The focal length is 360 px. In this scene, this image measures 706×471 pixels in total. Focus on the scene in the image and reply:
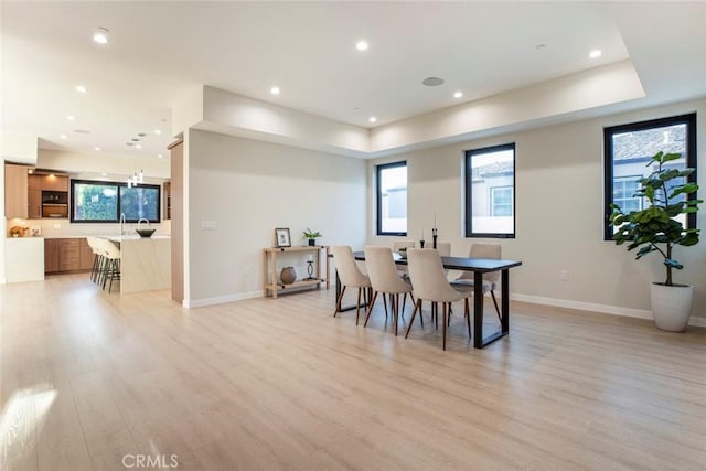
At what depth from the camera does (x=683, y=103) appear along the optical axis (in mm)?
4184

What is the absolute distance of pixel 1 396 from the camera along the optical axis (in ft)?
8.05

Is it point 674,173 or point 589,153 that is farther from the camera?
point 589,153

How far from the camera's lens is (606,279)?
4707 millimetres

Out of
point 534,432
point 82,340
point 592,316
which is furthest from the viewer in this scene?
point 592,316

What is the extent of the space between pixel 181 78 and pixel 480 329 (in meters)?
4.48

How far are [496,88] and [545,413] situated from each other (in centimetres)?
415

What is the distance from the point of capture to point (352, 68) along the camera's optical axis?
167 inches

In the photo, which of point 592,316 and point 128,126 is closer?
point 592,316

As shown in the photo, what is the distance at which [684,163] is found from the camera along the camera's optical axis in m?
4.25

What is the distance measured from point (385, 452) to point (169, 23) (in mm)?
3780

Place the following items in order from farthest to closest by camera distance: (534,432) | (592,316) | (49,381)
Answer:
(592,316), (49,381), (534,432)

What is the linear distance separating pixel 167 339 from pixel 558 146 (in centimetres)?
546

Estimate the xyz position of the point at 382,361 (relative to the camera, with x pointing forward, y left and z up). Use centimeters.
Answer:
(312, -25, -108)

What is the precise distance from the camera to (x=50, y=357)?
10.5 ft

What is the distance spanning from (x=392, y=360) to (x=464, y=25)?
3.07 metres

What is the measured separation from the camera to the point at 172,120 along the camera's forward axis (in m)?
5.80

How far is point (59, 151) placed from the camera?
838 centimetres

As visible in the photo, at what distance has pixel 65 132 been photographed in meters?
6.93

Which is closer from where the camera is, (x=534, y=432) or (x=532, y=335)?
(x=534, y=432)

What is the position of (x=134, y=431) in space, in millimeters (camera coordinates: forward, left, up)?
(2043, 1229, -1102)

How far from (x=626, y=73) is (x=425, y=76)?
2207mm

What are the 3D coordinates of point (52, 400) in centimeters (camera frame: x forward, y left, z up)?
(239, 197, -109)
